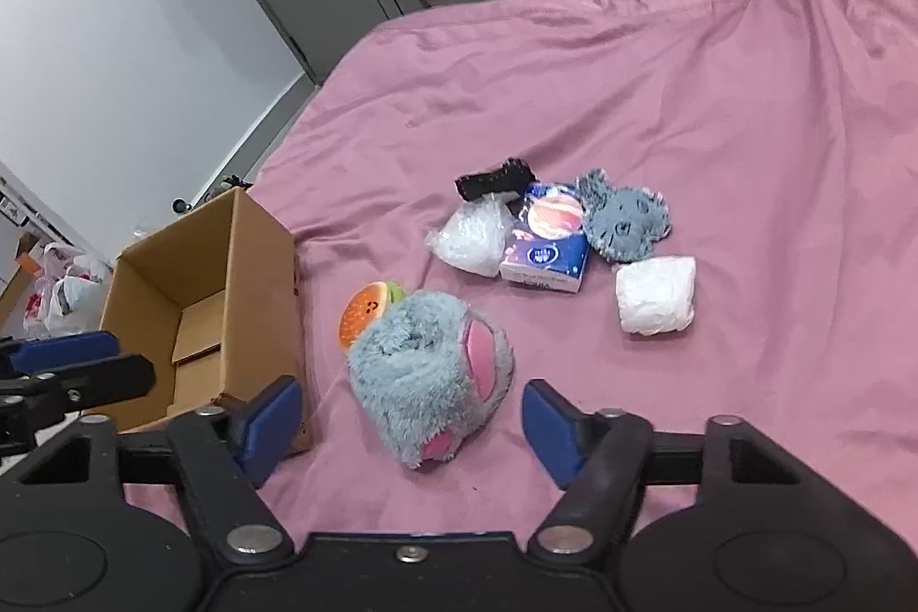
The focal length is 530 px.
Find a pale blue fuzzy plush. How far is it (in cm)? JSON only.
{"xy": [410, 379], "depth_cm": 27.9}
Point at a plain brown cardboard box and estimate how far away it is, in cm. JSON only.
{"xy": [201, 296], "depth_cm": 51.0}
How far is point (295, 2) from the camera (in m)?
1.53
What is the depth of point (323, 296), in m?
0.45
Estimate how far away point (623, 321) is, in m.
0.28
